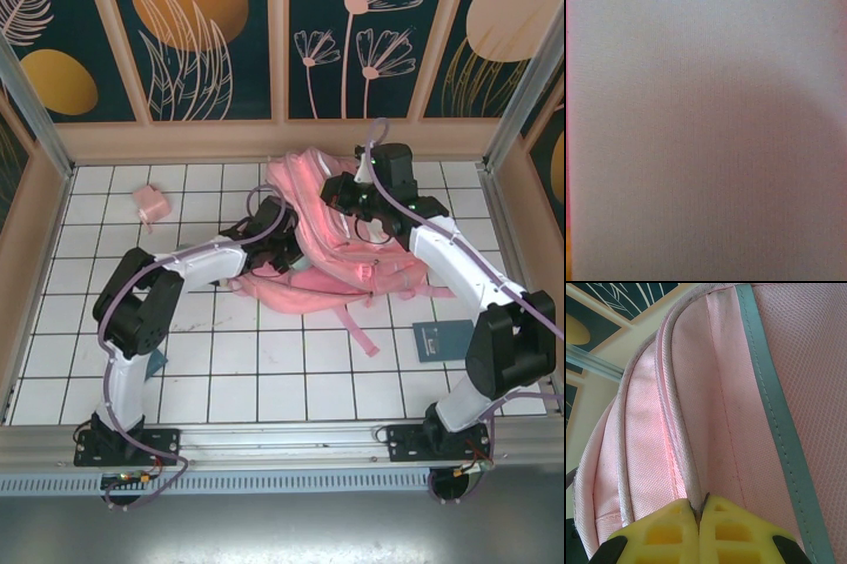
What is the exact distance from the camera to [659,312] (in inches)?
19.50

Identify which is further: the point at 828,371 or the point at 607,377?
the point at 607,377

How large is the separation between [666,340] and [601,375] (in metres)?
0.742

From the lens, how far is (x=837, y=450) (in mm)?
114

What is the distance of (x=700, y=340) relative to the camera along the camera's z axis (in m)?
0.130

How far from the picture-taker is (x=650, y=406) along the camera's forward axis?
0.430 feet

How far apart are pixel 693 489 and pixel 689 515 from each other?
0.050 feet

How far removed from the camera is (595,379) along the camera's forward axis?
75.0 centimetres

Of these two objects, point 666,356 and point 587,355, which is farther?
point 587,355

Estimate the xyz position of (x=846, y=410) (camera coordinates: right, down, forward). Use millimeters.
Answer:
(69, -7, 118)

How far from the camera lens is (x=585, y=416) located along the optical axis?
71.4cm

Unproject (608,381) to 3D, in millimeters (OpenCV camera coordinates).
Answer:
(-340, -147, 781)

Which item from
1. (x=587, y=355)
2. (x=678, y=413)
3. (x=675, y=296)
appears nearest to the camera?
(x=678, y=413)

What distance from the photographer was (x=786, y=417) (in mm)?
116

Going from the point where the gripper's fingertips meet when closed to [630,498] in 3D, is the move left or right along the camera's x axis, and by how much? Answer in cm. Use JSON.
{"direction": "left", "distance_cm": 3.6}

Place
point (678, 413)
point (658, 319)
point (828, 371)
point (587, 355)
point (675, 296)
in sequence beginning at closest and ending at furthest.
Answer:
point (678, 413) → point (828, 371) → point (675, 296) → point (658, 319) → point (587, 355)

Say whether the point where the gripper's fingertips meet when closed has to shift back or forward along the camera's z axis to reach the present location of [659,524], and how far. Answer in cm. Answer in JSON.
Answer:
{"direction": "back", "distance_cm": 2.3}

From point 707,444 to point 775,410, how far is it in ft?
0.124

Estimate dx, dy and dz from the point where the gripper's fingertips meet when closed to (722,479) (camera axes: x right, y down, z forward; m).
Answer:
(0.011, -0.007, 0.022)

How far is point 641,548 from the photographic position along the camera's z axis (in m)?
0.058

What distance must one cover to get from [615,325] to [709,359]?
20.73 inches

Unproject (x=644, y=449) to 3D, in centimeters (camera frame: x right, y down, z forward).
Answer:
(-3.4, 1.4, 12.4)

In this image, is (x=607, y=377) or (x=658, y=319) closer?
(x=658, y=319)

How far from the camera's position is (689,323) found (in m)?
0.127

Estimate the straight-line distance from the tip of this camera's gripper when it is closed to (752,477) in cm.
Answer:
3.6

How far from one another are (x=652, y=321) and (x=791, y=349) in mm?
479

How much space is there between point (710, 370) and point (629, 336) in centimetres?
54.8
